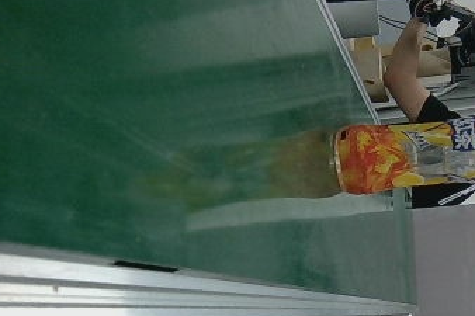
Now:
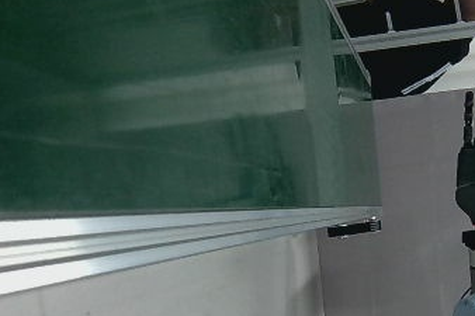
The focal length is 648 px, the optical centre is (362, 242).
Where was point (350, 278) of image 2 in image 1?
out of view
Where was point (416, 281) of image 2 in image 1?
out of view
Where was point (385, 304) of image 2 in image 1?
out of view
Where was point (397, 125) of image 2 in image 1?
[433, 232]
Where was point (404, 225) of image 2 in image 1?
out of view
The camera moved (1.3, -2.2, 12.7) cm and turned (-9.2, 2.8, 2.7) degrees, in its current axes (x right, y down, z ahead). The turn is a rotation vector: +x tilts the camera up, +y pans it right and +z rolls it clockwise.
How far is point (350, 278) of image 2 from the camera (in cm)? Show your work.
Match in image 1: out of view, so can't triangulate
Estimated depth ≈ 166.7 cm
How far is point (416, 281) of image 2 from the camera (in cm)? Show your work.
Match in image 1: out of view, so can't triangulate
Estimated depth ≈ 164.4 cm
